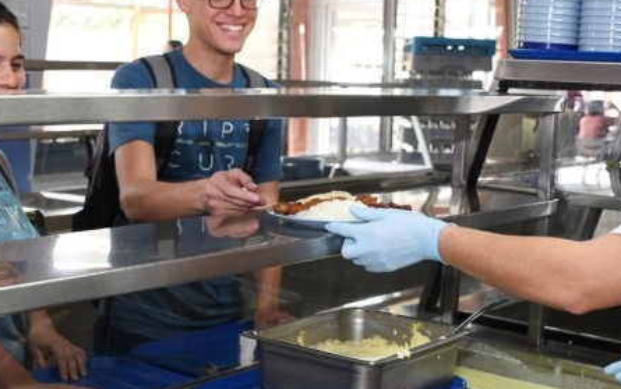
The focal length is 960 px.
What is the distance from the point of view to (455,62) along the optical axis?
5.76 m

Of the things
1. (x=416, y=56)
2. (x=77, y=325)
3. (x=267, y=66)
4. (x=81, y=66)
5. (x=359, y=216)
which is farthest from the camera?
(x=267, y=66)

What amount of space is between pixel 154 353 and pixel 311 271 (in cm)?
51

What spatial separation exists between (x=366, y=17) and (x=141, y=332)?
661 cm

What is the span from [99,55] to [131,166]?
438cm

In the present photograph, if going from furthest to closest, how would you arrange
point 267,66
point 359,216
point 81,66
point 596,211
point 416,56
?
point 267,66, point 416,56, point 81,66, point 596,211, point 359,216

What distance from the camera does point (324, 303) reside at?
233 cm

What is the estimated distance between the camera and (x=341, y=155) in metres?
6.08

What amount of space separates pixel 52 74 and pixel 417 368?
4973 mm

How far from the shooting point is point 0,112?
45.3 inches

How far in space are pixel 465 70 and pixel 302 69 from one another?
2494mm

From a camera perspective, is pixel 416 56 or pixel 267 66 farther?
pixel 267 66

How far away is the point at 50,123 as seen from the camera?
1.18 m

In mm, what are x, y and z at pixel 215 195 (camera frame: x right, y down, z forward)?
(-176, 3, 1796)

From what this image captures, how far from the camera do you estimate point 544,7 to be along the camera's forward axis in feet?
7.65

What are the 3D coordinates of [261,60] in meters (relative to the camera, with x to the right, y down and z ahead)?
(-0.37, -1.01, 7.29)

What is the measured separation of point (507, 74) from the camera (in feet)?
7.51

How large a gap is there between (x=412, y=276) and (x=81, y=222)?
846 millimetres

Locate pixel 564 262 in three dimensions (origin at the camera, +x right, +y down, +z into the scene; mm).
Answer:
(355, 95, 1332)

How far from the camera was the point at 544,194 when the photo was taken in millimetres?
2291

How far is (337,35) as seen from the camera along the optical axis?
822 cm

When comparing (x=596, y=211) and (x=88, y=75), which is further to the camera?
(x=88, y=75)

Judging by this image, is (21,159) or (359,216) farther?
(21,159)
